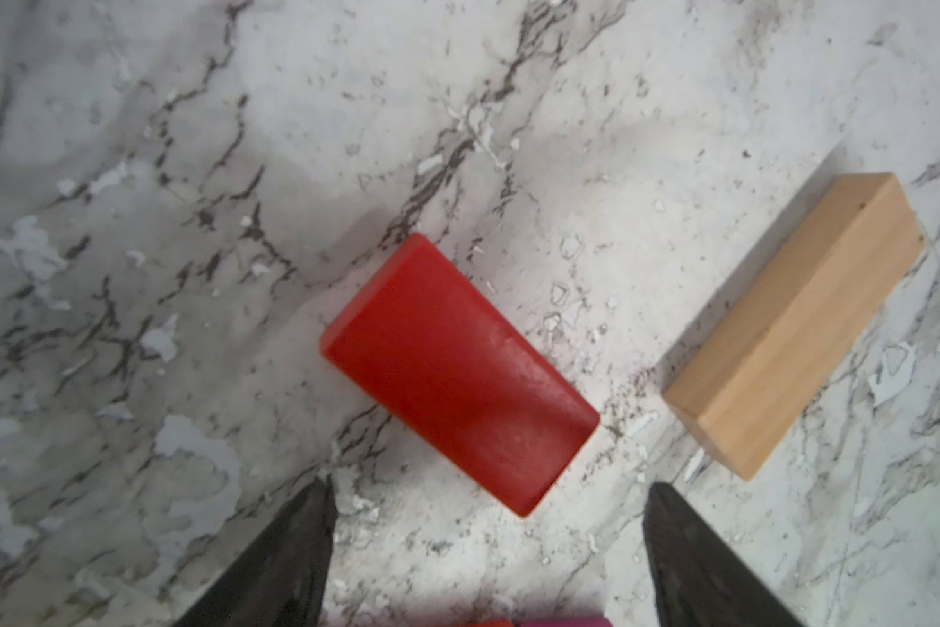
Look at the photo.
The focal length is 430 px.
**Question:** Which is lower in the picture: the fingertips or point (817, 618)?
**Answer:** point (817, 618)

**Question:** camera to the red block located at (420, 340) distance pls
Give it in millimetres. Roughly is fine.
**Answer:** 86 millimeters

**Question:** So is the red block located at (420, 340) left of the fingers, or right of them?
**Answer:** left

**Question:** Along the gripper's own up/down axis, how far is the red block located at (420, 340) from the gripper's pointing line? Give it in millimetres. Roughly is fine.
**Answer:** up by 35 millimeters

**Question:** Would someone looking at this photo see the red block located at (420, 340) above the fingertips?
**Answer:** yes

